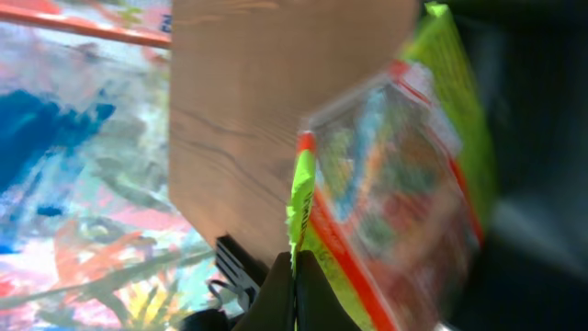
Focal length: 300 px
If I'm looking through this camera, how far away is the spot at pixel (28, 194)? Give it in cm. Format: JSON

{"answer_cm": 84.5}

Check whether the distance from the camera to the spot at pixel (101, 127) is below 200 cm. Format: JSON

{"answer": true}

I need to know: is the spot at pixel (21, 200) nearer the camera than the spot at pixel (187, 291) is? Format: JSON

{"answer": true}

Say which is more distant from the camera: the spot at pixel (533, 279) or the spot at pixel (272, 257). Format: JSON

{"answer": "spot at pixel (272, 257)"}

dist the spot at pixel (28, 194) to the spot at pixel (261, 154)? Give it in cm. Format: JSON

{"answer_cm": 81.9}

